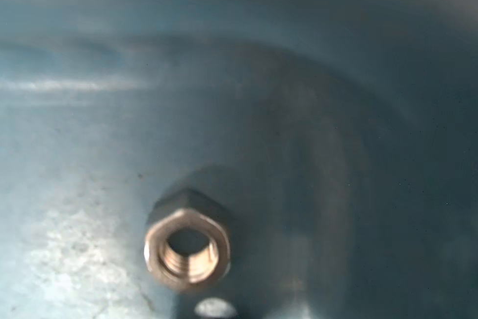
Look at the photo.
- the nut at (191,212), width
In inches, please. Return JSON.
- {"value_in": 0.9}
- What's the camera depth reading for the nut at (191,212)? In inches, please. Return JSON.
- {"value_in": 3.4}
